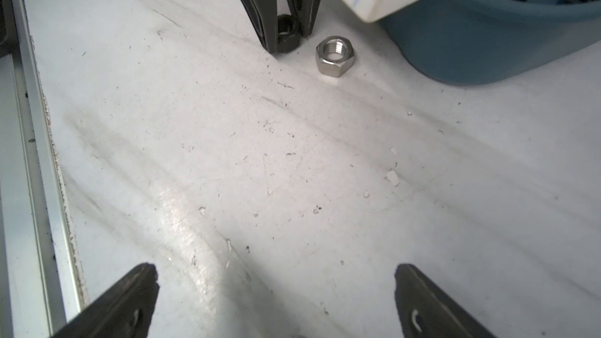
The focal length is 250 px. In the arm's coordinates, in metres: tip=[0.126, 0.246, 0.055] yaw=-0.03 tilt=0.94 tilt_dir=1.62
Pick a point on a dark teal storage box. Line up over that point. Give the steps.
Dark teal storage box: pixel (504, 42)
Going straight down, the gripper lands at: (285, 276)
Offset right in the picture ≈ 0.111 m
Offset up in the picture ≈ 0.096 m
Picture right, in the arm's axes = (cos(yaw), sin(yaw)) = (cos(-0.03), sin(-0.03)) = (1.000, -0.030)
Picture up, in the arm's axes = (-sin(yaw), cos(yaw)) = (0.030, 1.000)
Move = offset right × picture right + offset up × picture up = 0.111 × (1.000, -0.030) + 0.096 × (0.030, 1.000) = (0.114, 0.093) m
New position = tip + move = (0.126, 0.246) + (0.114, 0.093) = (0.240, 0.339) m
Distance to move = √(0.114² + 0.093²) = 0.147 m
Lined up before moving (within 0.02 m)? 0.147 ≥ 0.02, so no
